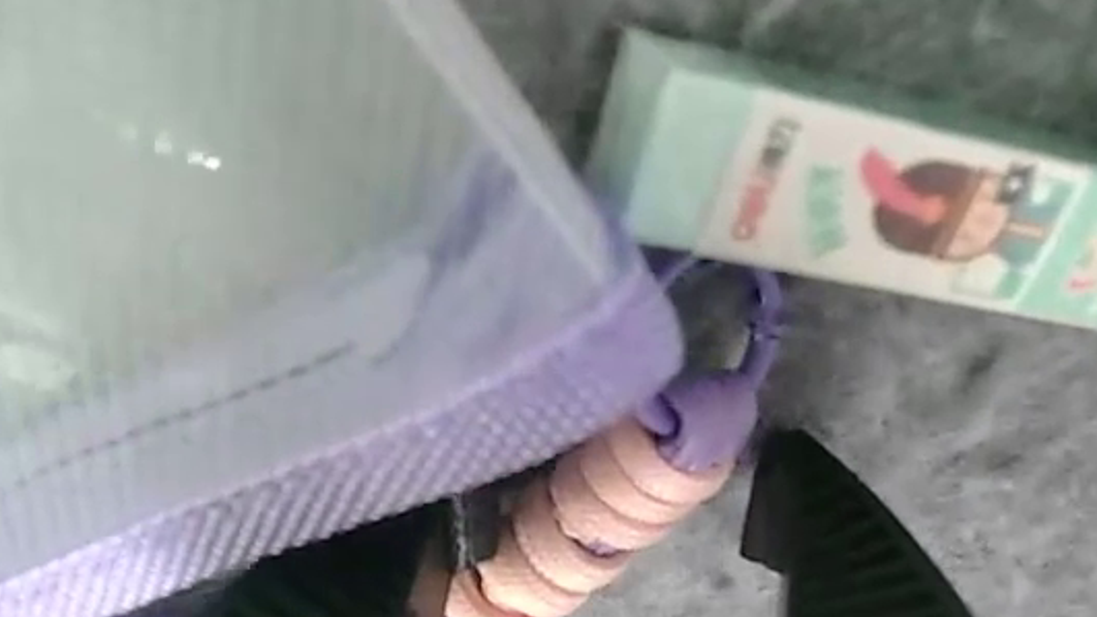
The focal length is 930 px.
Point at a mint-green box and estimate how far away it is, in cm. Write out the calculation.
Location: (736, 159)
Endpoints: (878, 288), (924, 104)
Apparent size = sqrt((924 - 878)**2 + (288 - 104)**2) = 190 px
True size ~ 1.9 cm
Depth = focal length * true size / apparent size = 930 * 1.9 / 190 = 9.3 cm
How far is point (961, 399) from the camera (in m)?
0.124
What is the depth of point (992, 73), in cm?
9.9
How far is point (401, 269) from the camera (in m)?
0.103
